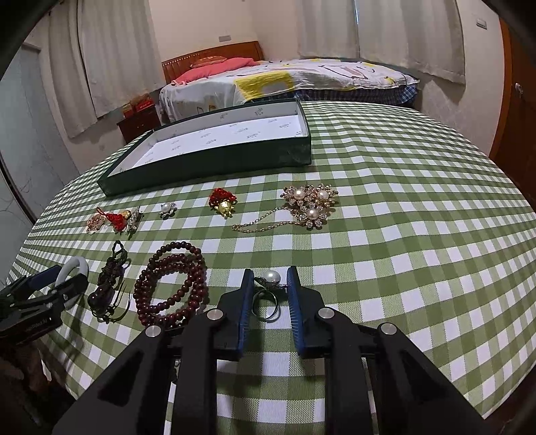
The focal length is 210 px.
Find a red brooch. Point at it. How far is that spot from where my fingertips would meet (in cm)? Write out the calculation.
Where the fingertips would meet: pixel (272, 280), depth ≈ 12.9 cm
Red brooch: pixel (222, 201), depth ≈ 18.9 cm
Ahead = object depth − fingertip depth = 18.9 − 12.9 = 6.0 cm
Right of the fingertips ≈ -4.7 cm
Down from the fingertips ≈ -5.8 cm
Distance = √(ahead² + right² + down²) = √(6.0² + (-4.7)² + (-5.8)²) = 9.6 cm
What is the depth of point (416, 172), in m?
0.193
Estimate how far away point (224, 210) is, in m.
0.182
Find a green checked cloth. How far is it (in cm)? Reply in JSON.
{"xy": [427, 243], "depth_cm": 12.8}
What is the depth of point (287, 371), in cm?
8.9
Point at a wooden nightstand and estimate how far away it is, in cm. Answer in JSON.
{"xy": [146, 119], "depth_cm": 169.2}
